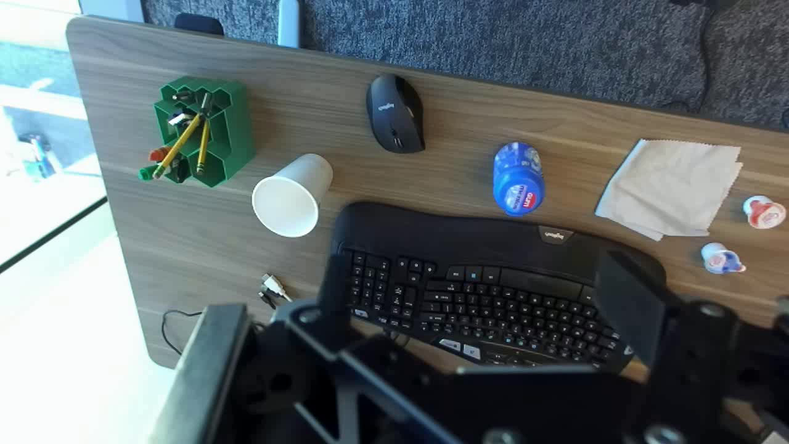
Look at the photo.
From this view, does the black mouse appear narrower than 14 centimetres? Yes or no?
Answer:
Yes
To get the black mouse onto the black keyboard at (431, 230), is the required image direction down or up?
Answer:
Down
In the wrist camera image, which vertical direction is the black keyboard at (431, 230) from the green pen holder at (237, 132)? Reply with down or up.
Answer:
Down
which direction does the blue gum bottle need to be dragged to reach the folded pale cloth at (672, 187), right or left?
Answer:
Right
